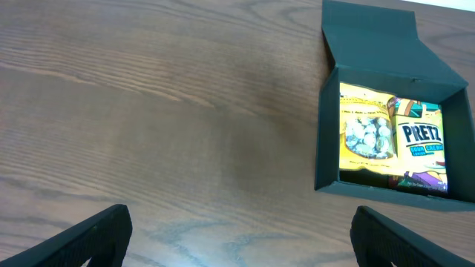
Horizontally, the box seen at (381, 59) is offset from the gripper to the right.
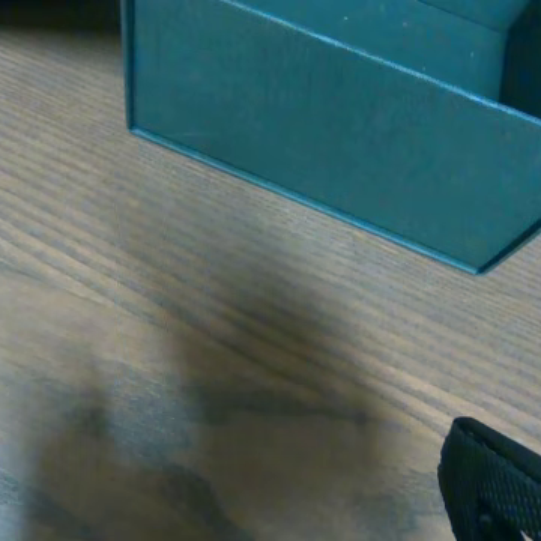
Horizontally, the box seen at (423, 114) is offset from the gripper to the right.
